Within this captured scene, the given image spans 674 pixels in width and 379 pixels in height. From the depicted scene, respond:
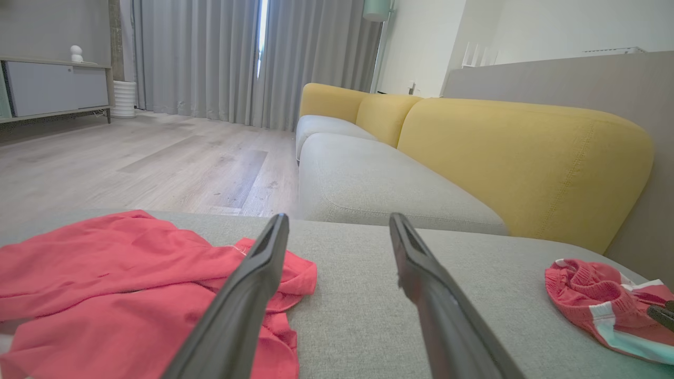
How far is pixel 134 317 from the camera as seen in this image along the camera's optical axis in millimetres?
155

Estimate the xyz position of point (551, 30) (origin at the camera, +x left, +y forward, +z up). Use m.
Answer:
(-1.138, 1.304, 0.912)

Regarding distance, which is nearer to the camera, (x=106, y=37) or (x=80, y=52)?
(x=80, y=52)

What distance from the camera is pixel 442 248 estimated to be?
0.405 metres

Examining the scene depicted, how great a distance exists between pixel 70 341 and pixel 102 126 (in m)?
2.885

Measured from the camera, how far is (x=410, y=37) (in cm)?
239.2

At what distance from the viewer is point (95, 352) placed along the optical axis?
0.137 meters

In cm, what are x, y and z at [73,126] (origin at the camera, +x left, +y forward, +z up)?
(217.8, 201.6, 62.7)

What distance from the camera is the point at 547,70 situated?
1.043 m

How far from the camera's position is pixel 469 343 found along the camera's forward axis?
6.6 cm

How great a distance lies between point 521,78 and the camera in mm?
1167

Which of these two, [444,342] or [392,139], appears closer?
[444,342]

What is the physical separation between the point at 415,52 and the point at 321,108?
3.365 ft

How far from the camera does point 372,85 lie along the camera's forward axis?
11.485 feet

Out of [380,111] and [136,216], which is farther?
[380,111]

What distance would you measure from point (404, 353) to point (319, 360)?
0.072 metres
